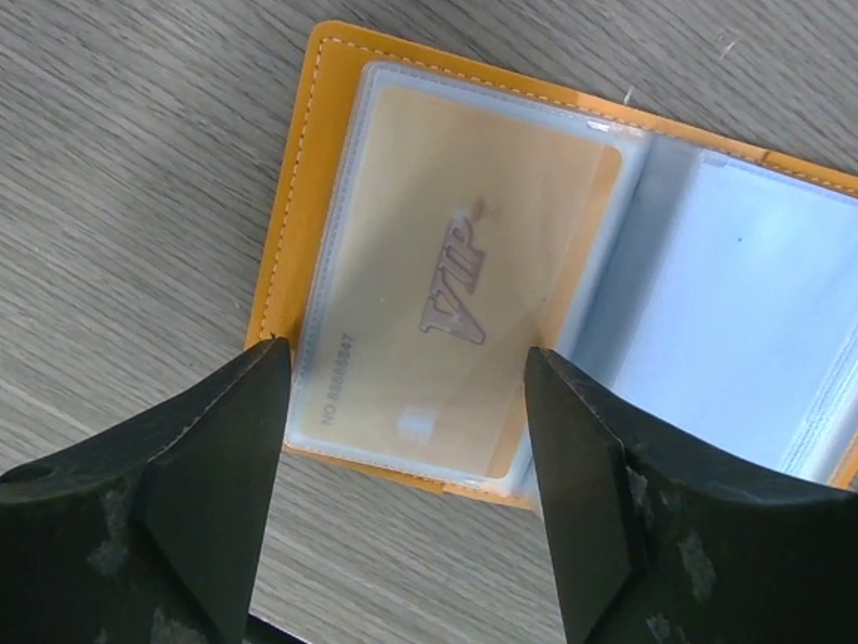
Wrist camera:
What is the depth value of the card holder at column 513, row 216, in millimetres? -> About 140 millimetres from the camera.
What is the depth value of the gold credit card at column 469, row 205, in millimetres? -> About 139 millimetres from the camera.
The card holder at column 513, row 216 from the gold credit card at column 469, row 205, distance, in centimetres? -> 1.0 centimetres or so.
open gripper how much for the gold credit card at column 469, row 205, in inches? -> I'd estimate 2.3 inches.
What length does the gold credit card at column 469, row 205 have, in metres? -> Probably 0.091 metres.
